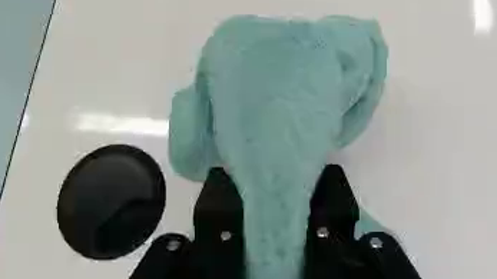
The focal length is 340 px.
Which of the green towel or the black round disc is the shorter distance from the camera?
the green towel

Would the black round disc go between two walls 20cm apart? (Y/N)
Y

